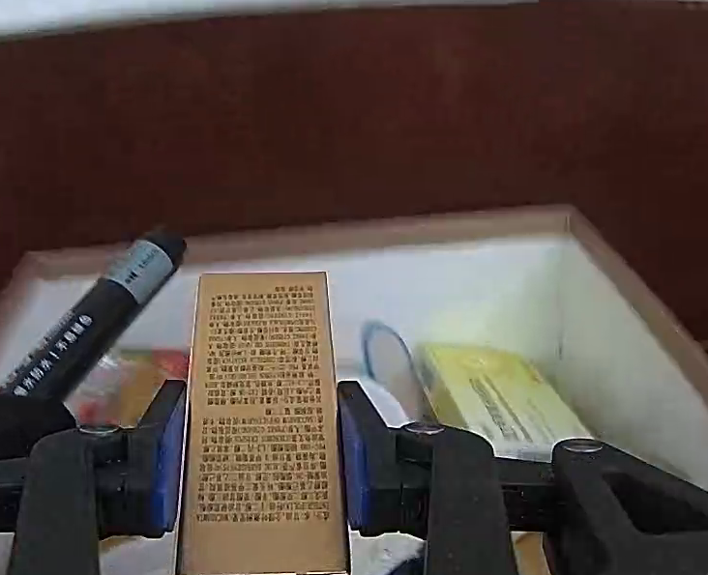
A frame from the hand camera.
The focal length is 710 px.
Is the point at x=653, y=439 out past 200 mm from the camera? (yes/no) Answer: yes
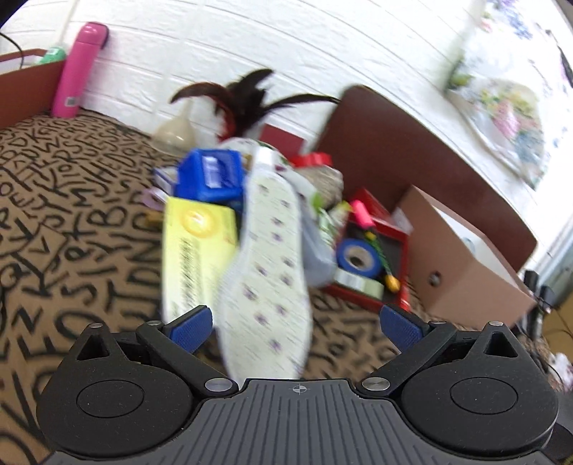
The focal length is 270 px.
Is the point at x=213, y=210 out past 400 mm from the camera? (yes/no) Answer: no
